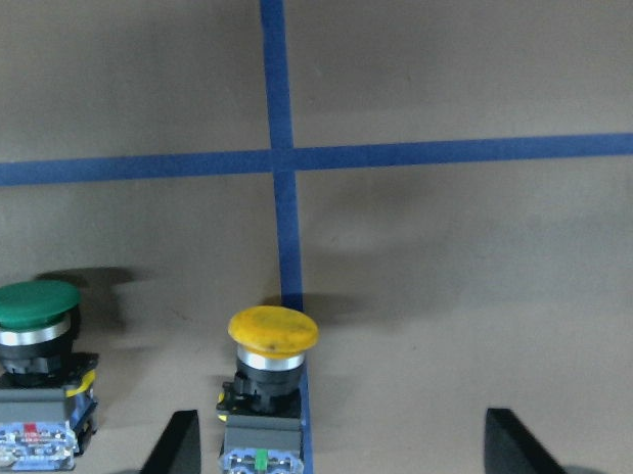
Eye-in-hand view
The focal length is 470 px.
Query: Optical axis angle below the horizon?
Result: Approx. 80°
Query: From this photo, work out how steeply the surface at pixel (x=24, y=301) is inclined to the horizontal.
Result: Approx. 76°
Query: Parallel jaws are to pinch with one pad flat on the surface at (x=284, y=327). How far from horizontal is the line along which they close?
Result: Approx. 18°
